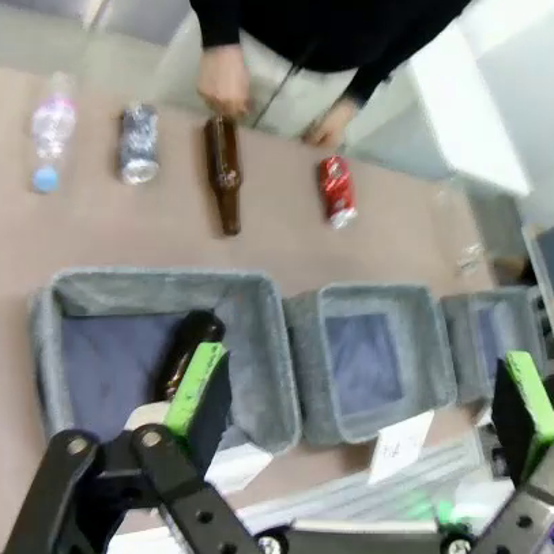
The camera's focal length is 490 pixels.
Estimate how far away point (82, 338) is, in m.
0.517
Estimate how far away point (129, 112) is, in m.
0.652
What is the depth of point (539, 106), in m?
2.679
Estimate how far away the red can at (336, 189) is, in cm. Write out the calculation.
Physical size ≈ 13.5 cm
Edge pixels: (331, 156), (343, 226)
Size in pixels = √((343 − 331)² + (226 − 156)²) = 71 px
Depth = focal length × physical size ÷ size in pixels = 490 × 13.5 ÷ 71 = 93.2 cm
